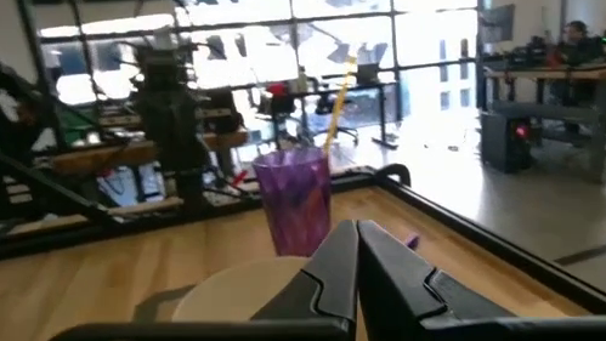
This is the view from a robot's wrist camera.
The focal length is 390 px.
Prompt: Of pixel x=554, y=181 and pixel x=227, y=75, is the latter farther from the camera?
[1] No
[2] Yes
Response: 2

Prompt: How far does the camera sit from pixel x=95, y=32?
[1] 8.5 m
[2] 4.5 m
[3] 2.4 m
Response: 2

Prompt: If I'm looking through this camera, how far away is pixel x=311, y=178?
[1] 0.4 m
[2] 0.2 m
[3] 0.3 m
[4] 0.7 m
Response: 1

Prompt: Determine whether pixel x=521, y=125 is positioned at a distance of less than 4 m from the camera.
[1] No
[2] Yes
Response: 2

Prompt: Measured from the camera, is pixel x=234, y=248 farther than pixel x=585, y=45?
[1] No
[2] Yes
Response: 1

